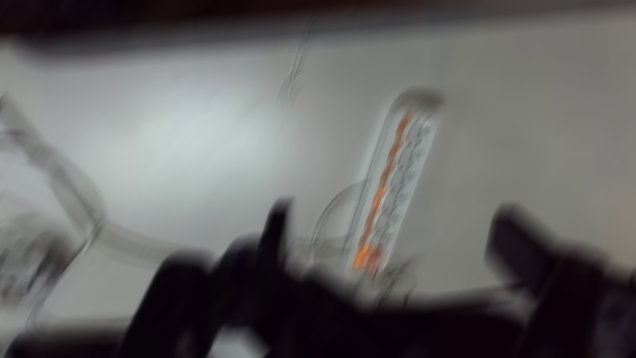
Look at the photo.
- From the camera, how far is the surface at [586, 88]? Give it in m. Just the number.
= 0.64
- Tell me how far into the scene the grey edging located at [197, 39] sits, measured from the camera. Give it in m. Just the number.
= 0.55
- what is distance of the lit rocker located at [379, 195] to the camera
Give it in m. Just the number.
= 0.64
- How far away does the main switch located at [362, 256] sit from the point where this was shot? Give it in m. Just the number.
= 0.69
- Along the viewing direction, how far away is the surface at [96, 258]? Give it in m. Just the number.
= 0.68
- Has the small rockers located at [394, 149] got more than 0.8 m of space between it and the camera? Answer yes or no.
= No
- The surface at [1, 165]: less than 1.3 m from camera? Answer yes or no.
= Yes
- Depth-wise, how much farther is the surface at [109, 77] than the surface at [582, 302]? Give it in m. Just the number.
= 0.47
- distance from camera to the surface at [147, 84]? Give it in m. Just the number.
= 0.56
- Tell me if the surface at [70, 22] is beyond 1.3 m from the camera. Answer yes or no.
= No
